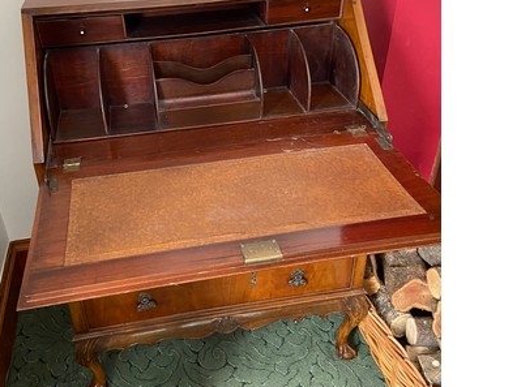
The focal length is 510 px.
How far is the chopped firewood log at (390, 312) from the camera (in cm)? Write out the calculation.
Edge pixels: (370, 298), (405, 333)
Actual size ≈ 15.0 cm
Size in pixels = √((405 - 370)² + (333 - 298)²) = 49 px
Depth = focal length × actual size / size in pixels = 510 × 15.0 / 49 = 156.1 cm
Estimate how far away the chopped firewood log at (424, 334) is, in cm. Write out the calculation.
Edge pixels: (405, 337), (437, 338)
Actual size ≈ 9.0 cm
Size in pixels = √((437 - 405)² + (338 - 337)²) = 32 px
Depth = focal length × actual size / size in pixels = 510 × 9.0 / 32 = 143.4 cm
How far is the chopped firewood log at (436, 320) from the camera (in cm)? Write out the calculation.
Edge pixels: (438, 300), (438, 341)
Actual size ≈ 11.3 cm
Size in pixels = 341 - 300 = 41 px
Depth = focal length × actual size / size in pixels = 510 × 11.3 / 41 = 140.6 cm
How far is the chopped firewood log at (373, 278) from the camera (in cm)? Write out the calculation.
Edge pixels: (367, 257), (376, 293)
Actual size ≈ 11.7 cm
Size in pixels = √((376 - 367)² + (293 - 257)²) = 37 px
Depth = focal length × actual size / size in pixels = 510 × 11.7 / 37 = 161.3 cm
